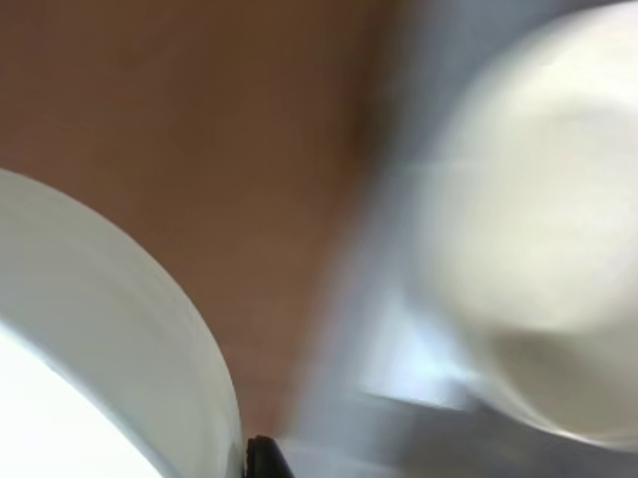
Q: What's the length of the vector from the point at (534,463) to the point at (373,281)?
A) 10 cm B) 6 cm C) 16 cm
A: C
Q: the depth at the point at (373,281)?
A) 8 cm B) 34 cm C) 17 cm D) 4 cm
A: B
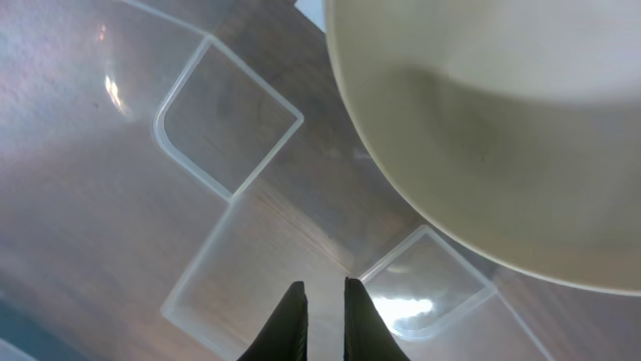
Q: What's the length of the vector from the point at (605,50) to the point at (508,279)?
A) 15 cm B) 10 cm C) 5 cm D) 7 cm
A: A
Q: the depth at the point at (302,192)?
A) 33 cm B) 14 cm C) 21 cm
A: C
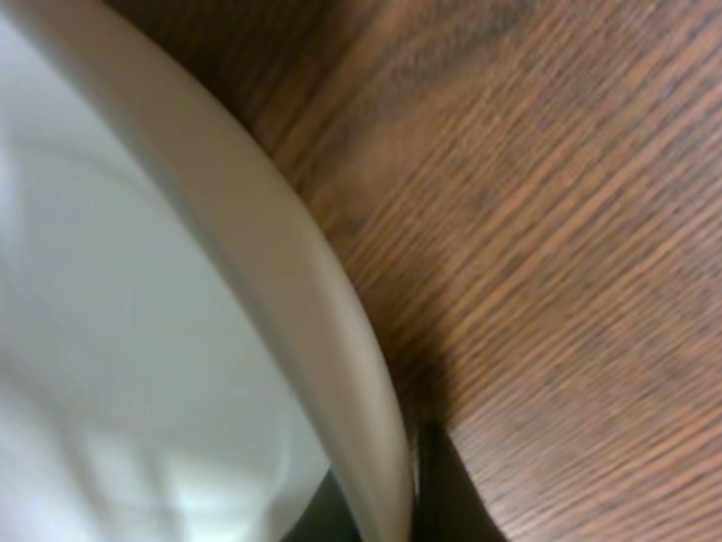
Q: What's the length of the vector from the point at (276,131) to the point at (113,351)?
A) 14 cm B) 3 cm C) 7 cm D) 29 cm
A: C
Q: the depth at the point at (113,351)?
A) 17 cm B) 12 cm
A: B
